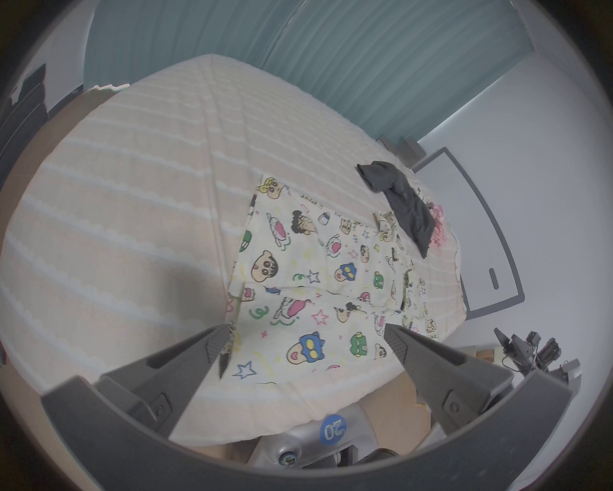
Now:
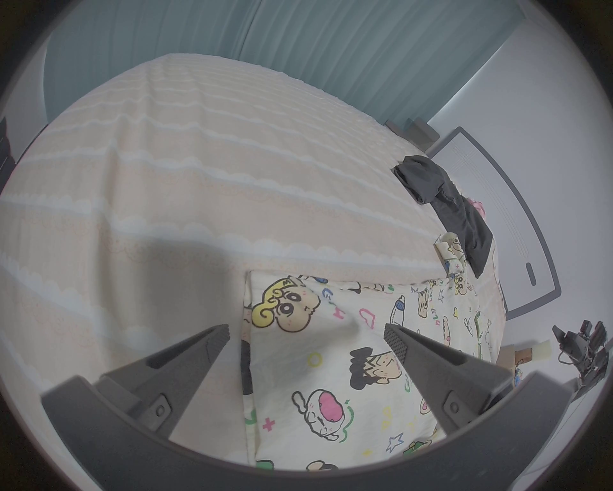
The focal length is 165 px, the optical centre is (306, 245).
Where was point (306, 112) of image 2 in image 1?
[303, 123]
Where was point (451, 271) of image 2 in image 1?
[382, 229]
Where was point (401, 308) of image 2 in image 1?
[326, 217]
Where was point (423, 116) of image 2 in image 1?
[415, 135]
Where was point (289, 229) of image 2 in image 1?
[278, 172]
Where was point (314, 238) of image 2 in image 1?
[288, 178]
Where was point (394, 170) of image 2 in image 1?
[356, 166]
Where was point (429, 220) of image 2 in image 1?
[377, 201]
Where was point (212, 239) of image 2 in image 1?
[249, 166]
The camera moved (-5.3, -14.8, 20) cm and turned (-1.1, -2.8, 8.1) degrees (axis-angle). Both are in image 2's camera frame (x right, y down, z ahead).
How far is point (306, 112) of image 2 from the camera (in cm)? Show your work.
Same point in image 1: (303, 123)
Lens distortion: too large to triangulate
Depth ≈ 35.3 cm
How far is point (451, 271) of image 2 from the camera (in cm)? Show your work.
Same point in image 1: (382, 229)
Lens distortion: too large to triangulate
Depth ≈ 26.8 cm
